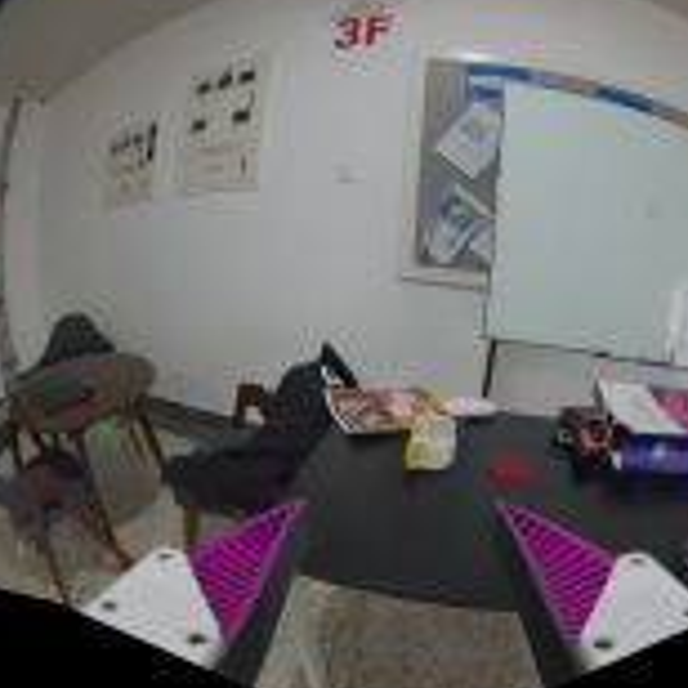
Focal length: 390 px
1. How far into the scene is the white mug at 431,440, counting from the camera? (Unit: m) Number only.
0.697
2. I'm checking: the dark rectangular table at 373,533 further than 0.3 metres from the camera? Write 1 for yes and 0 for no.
1
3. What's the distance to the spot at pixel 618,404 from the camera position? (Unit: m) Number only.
0.789
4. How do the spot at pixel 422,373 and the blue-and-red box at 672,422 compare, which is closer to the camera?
blue-and-red box at 672,422
